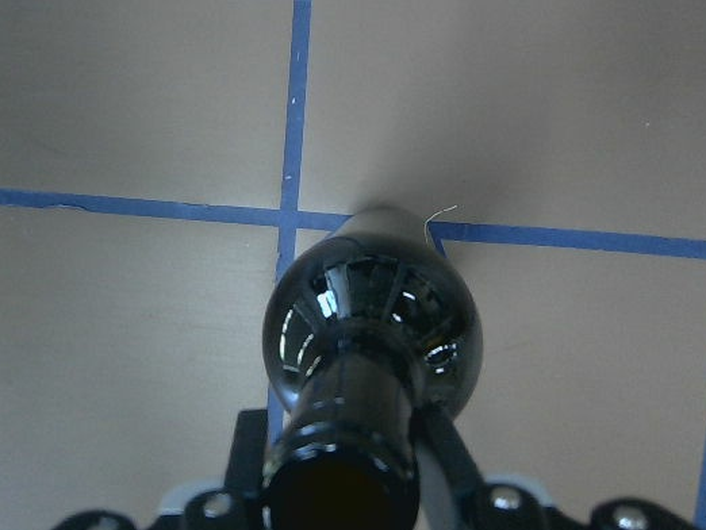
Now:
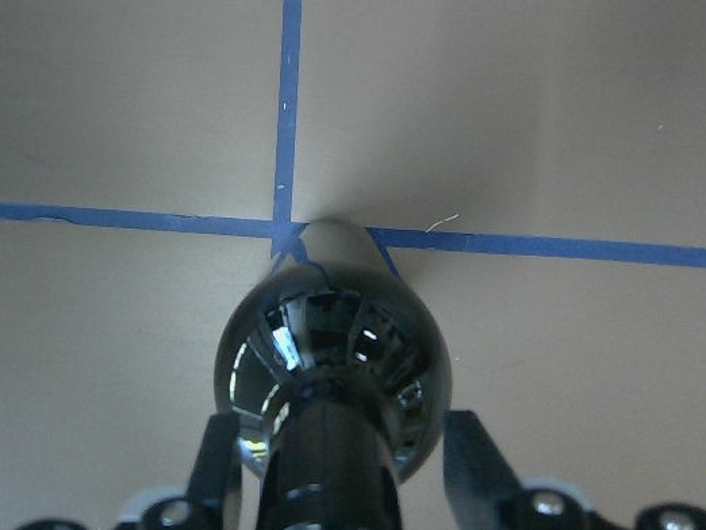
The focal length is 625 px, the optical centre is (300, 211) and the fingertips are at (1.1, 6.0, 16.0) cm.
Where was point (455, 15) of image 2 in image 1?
[460, 15]
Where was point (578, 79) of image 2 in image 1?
[575, 77]
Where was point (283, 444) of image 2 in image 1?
[312, 388]
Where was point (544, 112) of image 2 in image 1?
[543, 109]
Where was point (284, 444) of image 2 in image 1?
[313, 388]
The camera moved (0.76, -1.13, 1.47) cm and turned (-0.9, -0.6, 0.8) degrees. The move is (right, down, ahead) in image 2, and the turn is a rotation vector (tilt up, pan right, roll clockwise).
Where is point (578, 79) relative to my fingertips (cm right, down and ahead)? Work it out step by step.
Match in image 1: (575, 77)
Lens distortion: small, but there's too little parallax to triangulate reliably
Depth ≈ 31.1 cm
Right of the camera = (x − centre x) × depth / focal length = (578 − 300) × 31.1 / 625 = 13.8 cm
Down from the camera = (y − centre y) × depth / focal length = (79 − 211) × 31.1 / 625 = -6.6 cm
Offset = (right, down, depth) − fingertips = (13.8, -6.6, 31.1) − (1.1, 6.0, 16.0) = (12.7, -12.6, 15.1) cm
Between the fingers? no
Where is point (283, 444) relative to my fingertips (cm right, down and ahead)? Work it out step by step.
Match in image 1: (312, 388)
Lens distortion: small
With the camera's turn undone = (312, 388) rotated by (0.9, 0.6, -0.8) degrees = (321, 377)
Shift in y = 377 − 444 = -67 px
Pixels from centre = 377 − 211 = 166 px
Depth = (focal length × move down − pixels from centre × move ahead) / shift = (625 × (-1.13) − 166 × 1.47) / (-67) = (-706.25 − 244.02) / (-67) = -950.27 / (-67) = 14.2 cm
Right of the camera = (x − centre x) × depth / focal length = (283 − 300) × 14.2 / 625 = -0.4 cm
Down from the camera = (y − centre y) × depth / focal length = (444 − 211) × 14.2 / 625 = 5.3 cm
Offset = (right, down, depth) − fingertips = (-0.4, 5.3, 14.2) − (1.1, 6.0, 16.0) = (-1.5, -0.7, -1.8) cm
Between the fingers? yes
